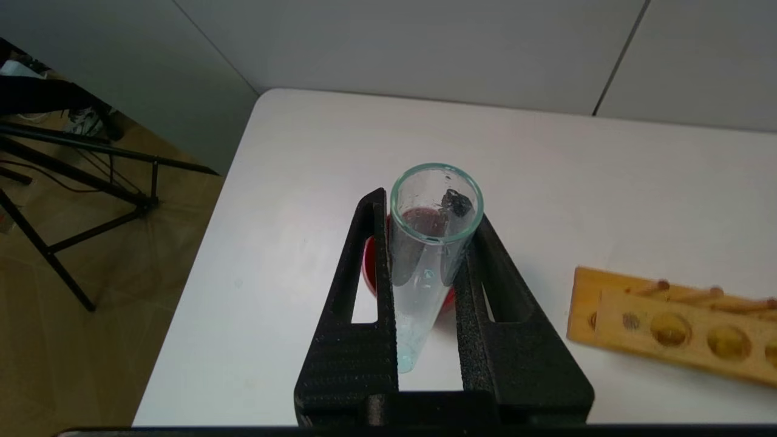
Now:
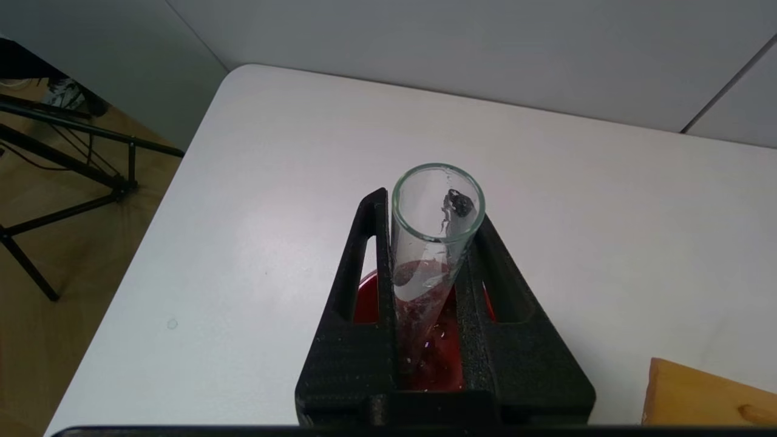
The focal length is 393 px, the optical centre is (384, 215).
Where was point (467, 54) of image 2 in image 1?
[438, 74]
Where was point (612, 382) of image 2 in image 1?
[551, 291]
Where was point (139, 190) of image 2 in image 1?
[160, 205]
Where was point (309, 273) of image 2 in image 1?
[336, 238]
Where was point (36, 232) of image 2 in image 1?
[68, 251]
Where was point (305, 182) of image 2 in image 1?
[327, 174]
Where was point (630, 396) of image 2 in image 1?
[563, 298]
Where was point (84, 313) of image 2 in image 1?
[119, 320]
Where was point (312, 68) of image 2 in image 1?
[325, 89]
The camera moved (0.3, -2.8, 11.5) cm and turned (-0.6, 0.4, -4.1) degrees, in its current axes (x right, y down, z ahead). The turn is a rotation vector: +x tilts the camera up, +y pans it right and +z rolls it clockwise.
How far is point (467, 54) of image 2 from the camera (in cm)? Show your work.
Match in image 1: (438, 74)
Lens distortion: small
Without the rotation = (438, 74) rotated by (0.6, -0.4, 4.1) degrees = (446, 74)
Parallax in x = 446 - 467 = -21 px
Pixels from centre = 446 - 384 = 62 px
Depth = (focal length * move right - pixels from centre * move ahead) / parallax = (393 * 0.3 - 62 * 11.5) / (-21) = (117.9 - 713) / (-21) = -595.1 / (-21) = 28.3 cm
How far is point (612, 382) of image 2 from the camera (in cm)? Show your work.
Match in image 1: (551, 291)
Lens distortion: small
Without the rotation = (551, 291) rotated by (0.6, -0.4, 4.1) degrees = (542, 298)
Parallax in y = 298 - 382 = -84 px
Pixels from centre = 298 - 215 = 83 px
Depth = (focal length * move down - pixels from centre * move ahead) / parallax = (393 * (-2.8) - 83 * 11.5) / (-84) = (-1100.4 - 954.5) / (-84) = -2054.9 / (-84) = 24.5 cm
